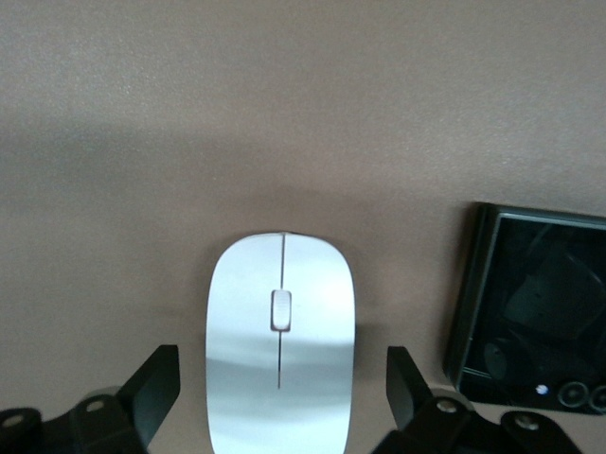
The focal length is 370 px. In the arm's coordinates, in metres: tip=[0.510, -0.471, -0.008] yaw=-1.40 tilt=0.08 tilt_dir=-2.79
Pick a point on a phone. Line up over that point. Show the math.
Phone: at (531, 312)
Going straight down, the gripper lands at: (283, 369)
Error right in the picture ≈ 0.101 m
Error up in the picture ≈ 0.030 m
Picture right, in the arm's axes = (cos(yaw), sin(yaw)) = (cos(-1.40), sin(-1.40)) = (0.170, -0.985)
Picture up, in the arm's axes = (-sin(yaw), cos(yaw)) = (0.985, 0.170)
Move = error right · picture right + error up · picture up = 0.101 · (0.170, -0.985) + 0.030 · (0.985, 0.170) = (0.047, -0.094) m
Goal = tip + move = (0.510, -0.471) + (0.047, -0.094) = (0.557, -0.565) m
Distance to move = √(0.047² + (-0.094)²) = 0.105 m
Lined up before the move (within 0.02 m)? 0.105 ≥ 0.02, so no
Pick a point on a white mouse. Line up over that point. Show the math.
White mouse: at (280, 349)
Going straight down, the gripper lands at: (283, 369)
Error right in the picture ≈ 0.001 m
Error up in the picture ≈ 0.022 m
Picture right, in the arm's axes = (cos(yaw), sin(yaw)) = (cos(-1.40), sin(-1.40)) = (0.170, -0.985)
Picture up, in the arm's axes = (-sin(yaw), cos(yaw)) = (0.985, 0.170)
Move = error right · picture right + error up · picture up = 0.001 · (0.170, -0.985) + 0.022 · (0.985, 0.170) = (0.022, 0.003) m
Goal = tip + move = (0.510, -0.471) + (0.022, 0.003) = (0.532, -0.468) m
Distance to move = √(0.022² + 0.003²) = 0.022 m
Lined up before the move (within 0.02 m)? 0.022 ≥ 0.02, so no
